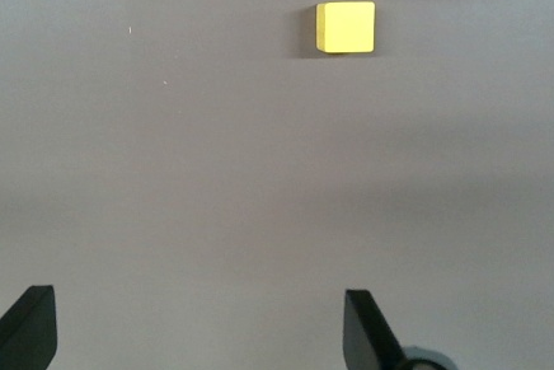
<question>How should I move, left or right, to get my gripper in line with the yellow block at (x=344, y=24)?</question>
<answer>Right</answer>
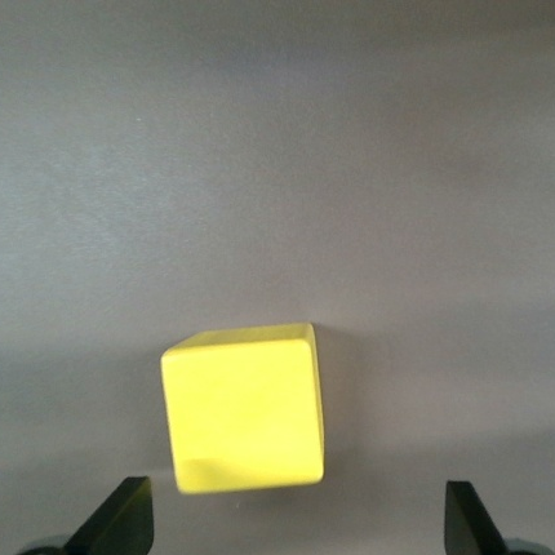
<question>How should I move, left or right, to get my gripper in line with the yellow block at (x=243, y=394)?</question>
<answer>Left</answer>
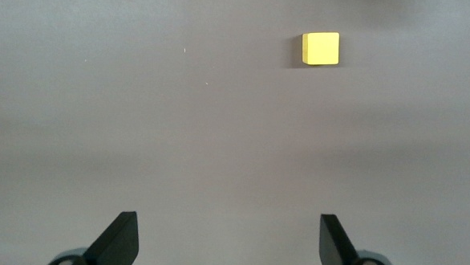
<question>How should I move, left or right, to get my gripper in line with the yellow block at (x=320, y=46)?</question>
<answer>Right</answer>
